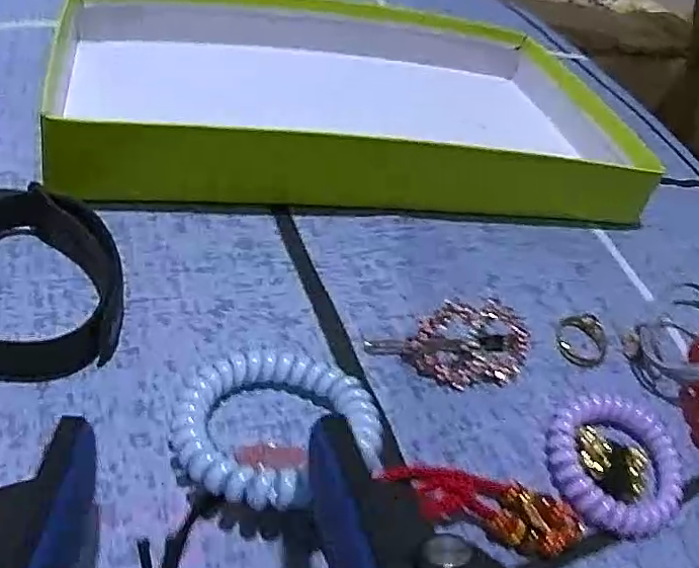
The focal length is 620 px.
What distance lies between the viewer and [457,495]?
15.3 centimetres

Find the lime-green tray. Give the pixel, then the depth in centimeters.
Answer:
(340, 168), 22.2 centimeters

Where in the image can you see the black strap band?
[31, 290]

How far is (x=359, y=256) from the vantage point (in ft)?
0.72

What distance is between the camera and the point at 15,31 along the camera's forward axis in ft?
0.95

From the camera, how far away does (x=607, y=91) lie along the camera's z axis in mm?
439

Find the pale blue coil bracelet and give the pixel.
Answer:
(274, 421)

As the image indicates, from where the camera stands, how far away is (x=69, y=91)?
0.822 feet

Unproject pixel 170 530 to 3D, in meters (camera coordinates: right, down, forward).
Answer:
(-0.039, 0.057, 0.132)

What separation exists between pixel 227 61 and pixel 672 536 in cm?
29.1

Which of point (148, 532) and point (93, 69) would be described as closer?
point (148, 532)

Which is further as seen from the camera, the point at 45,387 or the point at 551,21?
the point at 551,21

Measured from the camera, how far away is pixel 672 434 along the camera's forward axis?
0.662 feet

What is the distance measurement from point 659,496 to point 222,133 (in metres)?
0.19

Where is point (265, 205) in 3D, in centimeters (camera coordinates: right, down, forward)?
(-3.0, -2.9, 22.6)

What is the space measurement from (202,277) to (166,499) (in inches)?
3.04

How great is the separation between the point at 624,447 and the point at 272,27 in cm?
27.2

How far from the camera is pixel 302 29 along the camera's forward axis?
13.04 inches

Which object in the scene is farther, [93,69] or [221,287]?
[93,69]

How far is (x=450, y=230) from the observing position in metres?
0.25
